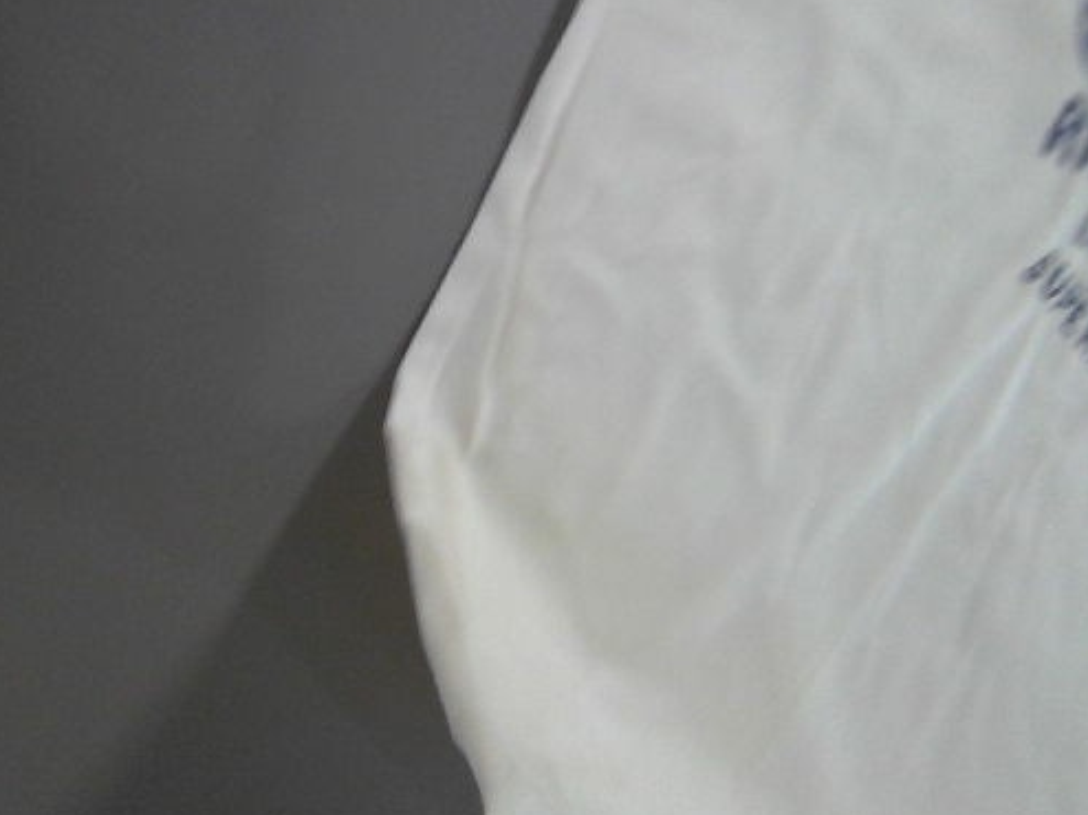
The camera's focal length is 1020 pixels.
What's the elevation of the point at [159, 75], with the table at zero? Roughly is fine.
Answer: 0 cm
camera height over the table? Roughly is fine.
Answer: 24 cm
